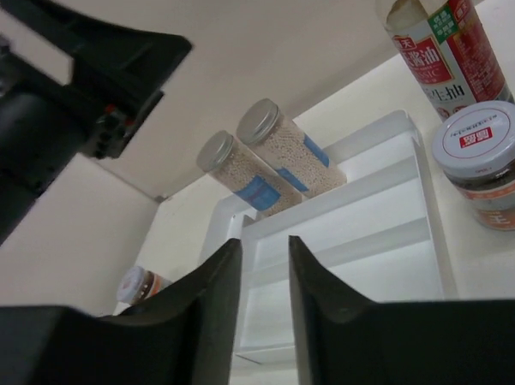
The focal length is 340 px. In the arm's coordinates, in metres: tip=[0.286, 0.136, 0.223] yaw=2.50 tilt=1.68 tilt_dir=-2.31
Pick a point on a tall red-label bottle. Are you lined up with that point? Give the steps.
Tall red-label bottle: pixel (434, 28)
Going straight down, the gripper lands at: (454, 373)
Error right in the image ≈ 0.124 m, ignoring height (the point only appears left of the landing spot because of the viewpoint)
Error up in the image ≈ 0.182 m
Image right, in the arm's axes = (cos(yaw), sin(yaw)) = (cos(2.50), sin(2.50)) = (-0.801, 0.598)
Image up, in the arm's axes = (-sin(yaw), cos(yaw)) = (-0.598, -0.801)
Move = error right × image right + error up × image up = 0.124 × (-0.801, 0.598) + 0.182 × (-0.598, -0.801) = (-0.208, -0.072) m
New position = tip + move = (0.286, 0.136) + (-0.208, -0.072) = (0.078, 0.064) m
Distance to move = √((-0.208)² + (-0.072)²) = 0.220 m
Lined up (within 0.02 m)? 0.220 ≥ 0.02, so no
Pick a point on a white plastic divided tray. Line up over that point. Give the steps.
White plastic divided tray: pixel (378, 259)
Going straight down, the gripper lands at: (454, 373)
Error right in the image ≈ -0.030 m
Error up in the image ≈ 0.120 m
Image right, in the arm's axes = (cos(yaw), sin(yaw)) = (cos(2.50), sin(2.50)) = (-0.801, 0.598)
Image up, in the arm's axes = (-sin(yaw), cos(yaw)) = (-0.598, -0.801)
Move = error right × image right + error up × image up = -0.030 × (-0.801, 0.598) + 0.120 × (-0.598, -0.801) = (-0.048, -0.114) m
New position = tip + move = (0.286, 0.136) + (-0.048, -0.114) = (0.238, 0.022) m
Distance to move = √((-0.048)² + (-0.114)²) = 0.124 m
Lined up before the move (within 0.02 m)? 0.124 ≥ 0.02, so no
